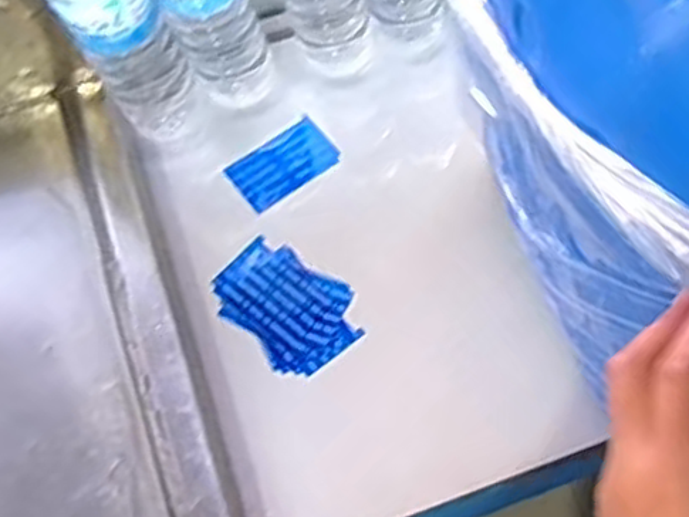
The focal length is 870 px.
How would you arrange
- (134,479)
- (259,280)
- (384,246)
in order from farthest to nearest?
(384,246)
(259,280)
(134,479)

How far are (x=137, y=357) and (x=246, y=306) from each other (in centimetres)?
8.6

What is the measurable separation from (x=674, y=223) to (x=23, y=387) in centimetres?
48.8

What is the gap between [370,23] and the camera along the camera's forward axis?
0.730m

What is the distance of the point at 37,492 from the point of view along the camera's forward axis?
58.9 cm

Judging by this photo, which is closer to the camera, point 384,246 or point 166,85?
point 166,85

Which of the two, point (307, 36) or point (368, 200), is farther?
point (368, 200)

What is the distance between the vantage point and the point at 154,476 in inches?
22.62

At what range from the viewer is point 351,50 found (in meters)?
0.743

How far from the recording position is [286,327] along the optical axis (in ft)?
2.131

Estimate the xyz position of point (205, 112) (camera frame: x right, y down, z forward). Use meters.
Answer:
(-0.104, -0.113, 0.745)

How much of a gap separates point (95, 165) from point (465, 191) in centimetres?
32.7

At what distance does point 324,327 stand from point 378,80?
0.237 m

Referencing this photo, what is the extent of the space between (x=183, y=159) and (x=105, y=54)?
0.390 feet

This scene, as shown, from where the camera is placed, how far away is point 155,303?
2.061ft

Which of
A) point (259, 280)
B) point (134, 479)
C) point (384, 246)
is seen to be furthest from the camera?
point (384, 246)

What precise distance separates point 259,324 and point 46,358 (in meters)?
0.145

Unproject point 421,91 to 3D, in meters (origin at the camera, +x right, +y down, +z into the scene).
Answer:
(0.070, -0.143, 0.772)

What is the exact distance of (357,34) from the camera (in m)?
0.735

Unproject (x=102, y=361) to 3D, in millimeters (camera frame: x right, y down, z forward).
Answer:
(-157, 72, 627)

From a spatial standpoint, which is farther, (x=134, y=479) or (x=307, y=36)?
(x=307, y=36)

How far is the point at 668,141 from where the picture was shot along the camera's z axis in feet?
0.969

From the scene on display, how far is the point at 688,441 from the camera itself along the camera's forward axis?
27.9 cm
